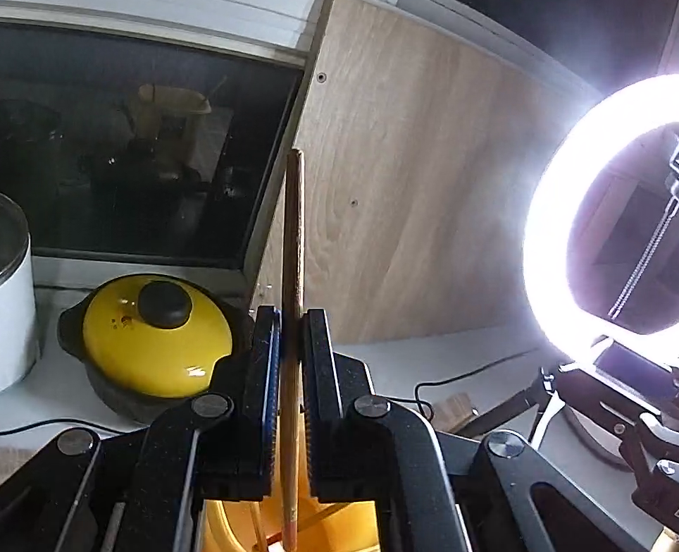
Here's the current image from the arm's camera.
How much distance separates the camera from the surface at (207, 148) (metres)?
Its depth is about 0.462 metres.
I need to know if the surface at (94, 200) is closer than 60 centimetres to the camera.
Yes.
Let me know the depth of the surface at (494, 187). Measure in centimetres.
56.2 centimetres from the camera.
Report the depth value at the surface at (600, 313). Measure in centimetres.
About 32.6 centimetres from the camera.
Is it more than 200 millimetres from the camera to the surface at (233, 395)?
No.
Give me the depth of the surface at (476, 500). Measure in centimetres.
I'd estimate 7.2 centimetres.
